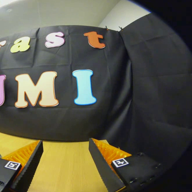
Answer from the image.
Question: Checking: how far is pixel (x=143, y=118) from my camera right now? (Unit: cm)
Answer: 71.6cm

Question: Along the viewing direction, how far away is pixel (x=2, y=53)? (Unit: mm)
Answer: 466mm

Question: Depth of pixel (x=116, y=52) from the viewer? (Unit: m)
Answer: 0.830m

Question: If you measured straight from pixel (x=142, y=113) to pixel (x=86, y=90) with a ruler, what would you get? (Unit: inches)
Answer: 21.2in

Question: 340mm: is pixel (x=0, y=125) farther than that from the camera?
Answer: yes

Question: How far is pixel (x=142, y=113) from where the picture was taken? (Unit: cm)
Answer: 73.3cm

